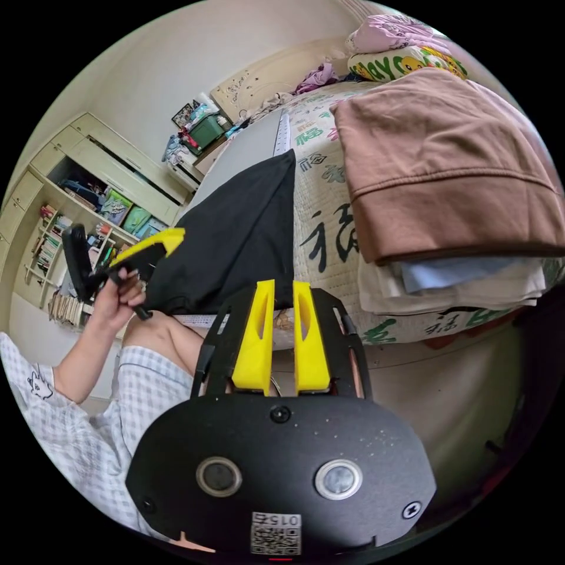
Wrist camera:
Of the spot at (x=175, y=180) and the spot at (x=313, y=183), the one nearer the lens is the spot at (x=313, y=183).
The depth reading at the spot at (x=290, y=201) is 29.9 cm.
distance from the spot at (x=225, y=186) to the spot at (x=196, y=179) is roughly 238.6 cm
